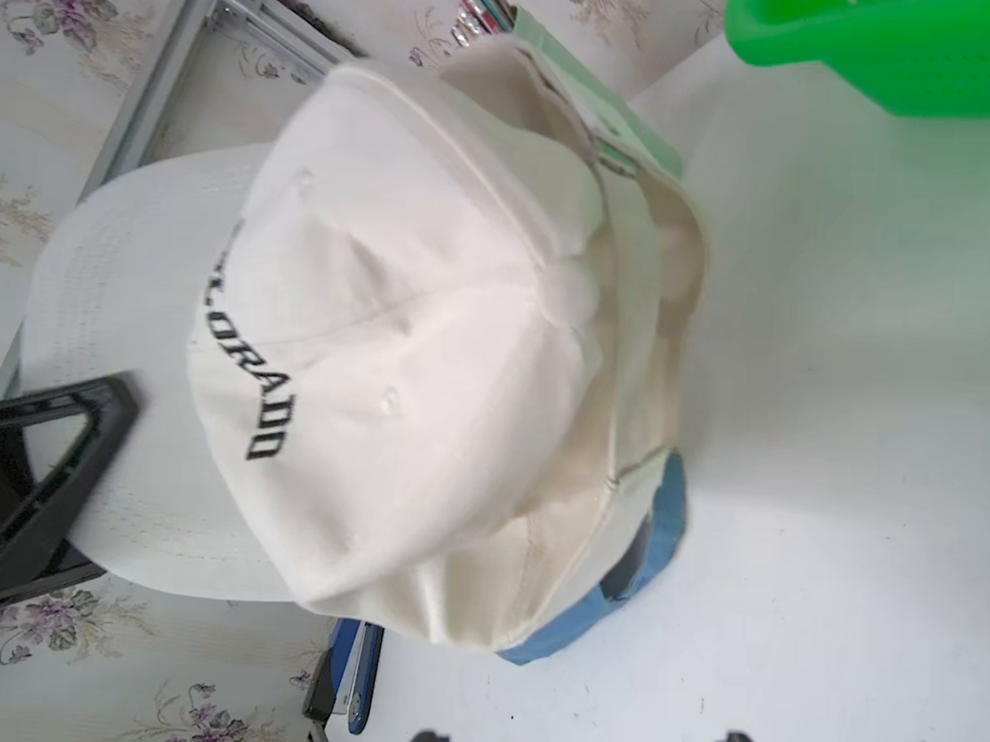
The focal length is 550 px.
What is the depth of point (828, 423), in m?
0.263
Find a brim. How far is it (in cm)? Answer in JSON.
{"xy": [132, 253], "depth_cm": 21.8}
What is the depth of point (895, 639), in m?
0.211
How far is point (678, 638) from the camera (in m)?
0.293
